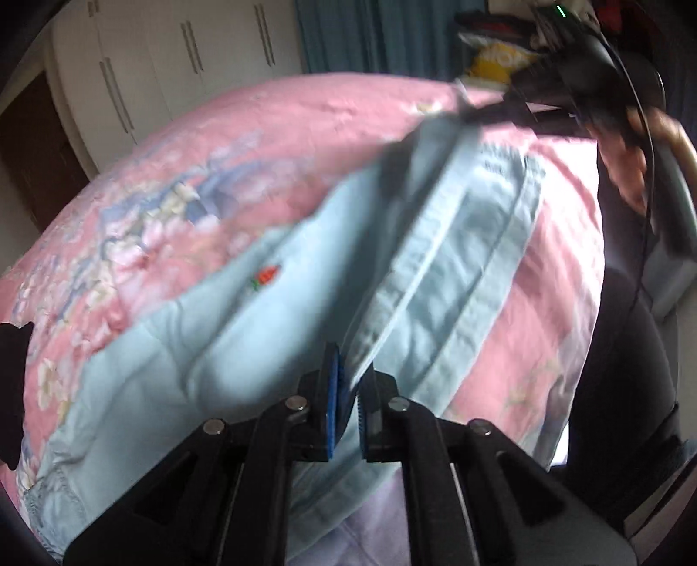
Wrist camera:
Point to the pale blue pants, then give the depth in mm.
209,348, 140 millimetres
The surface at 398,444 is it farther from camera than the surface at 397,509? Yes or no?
no
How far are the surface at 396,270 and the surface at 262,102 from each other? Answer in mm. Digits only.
701
